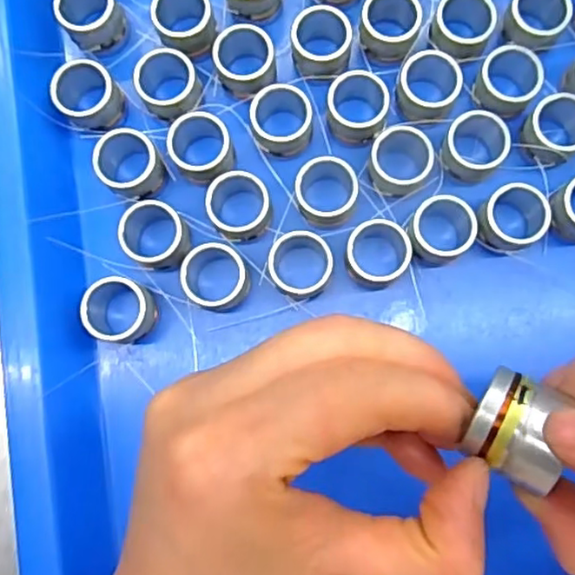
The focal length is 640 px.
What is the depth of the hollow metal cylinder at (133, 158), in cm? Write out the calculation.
Edges: (92, 164), (164, 164)
Physical size ≈ 3.0 cm
Size in the image = 164 - 92 = 72 px
Distance from the camera = focal length · physical size / size in the image = 640 · 3.0 / 72 = 26.7 cm
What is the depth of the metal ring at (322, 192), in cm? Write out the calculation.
Edges: (326, 156), (326, 227)
Physical size ≈ 2.9 cm
Size in the image = 227 - 156 = 71 px
Distance from the camera = focal length · physical size / size in the image = 640 · 2.9 / 71 = 26.1 cm
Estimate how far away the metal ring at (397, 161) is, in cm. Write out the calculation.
Edges: (401, 124), (401, 197)
Physical size ≈ 2.9 cm
Size in the image = 197 - 124 = 73 px
Distance from the camera = focal length · physical size / size in the image = 640 · 2.9 / 73 = 25.4 cm
